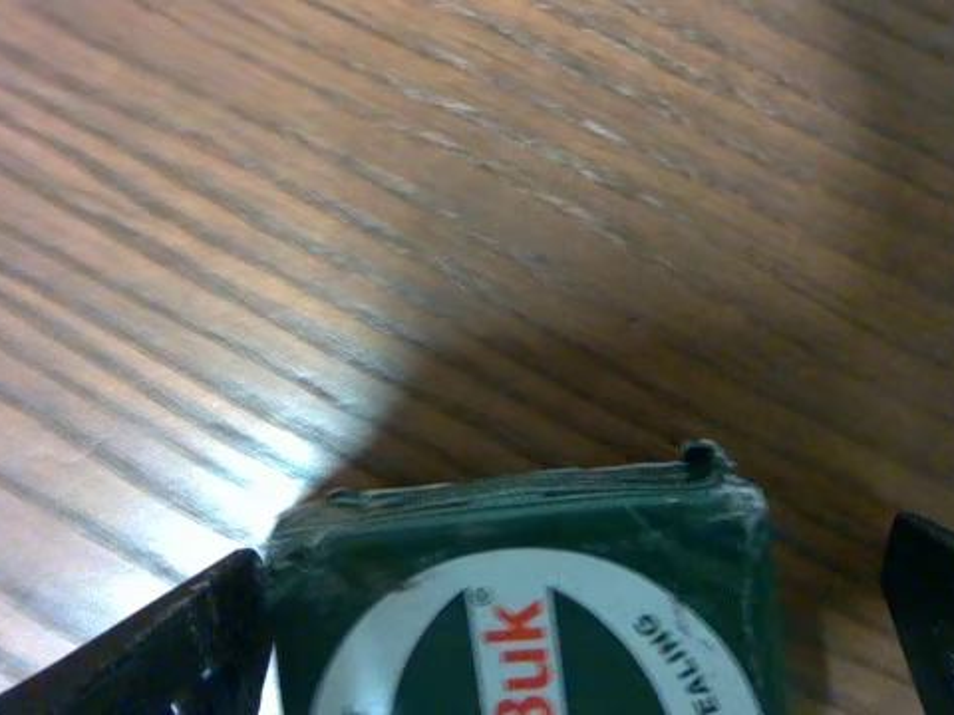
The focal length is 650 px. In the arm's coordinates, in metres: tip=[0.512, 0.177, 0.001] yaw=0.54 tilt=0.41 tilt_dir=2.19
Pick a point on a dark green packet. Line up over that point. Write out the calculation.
Dark green packet: at (555, 592)
Going straight down, the gripper lands at: (555, 591)
Error right in the image ≈ 0.001 m
Error up in the image ≈ 0.008 m
Image right, in the arm's axes = (cos(yaw), sin(yaw)) = (cos(0.54), sin(0.54)) = (0.858, 0.514)
Image up, in the arm's axes = (-sin(yaw), cos(yaw)) = (-0.514, 0.858)
Move = error right × image right + error up × image up = 0.001 × (0.858, 0.514) + 0.008 × (-0.514, 0.858) = (-0.003, 0.007) m
Goal = tip + move = (0.512, 0.177) + (-0.003, 0.007) = (0.509, 0.184) m
Length of the move = √((-0.003)² + 0.007²) = 0.008 m
Lined up before moving (within 0.02 m)? 0.008 < 0.02, so yes
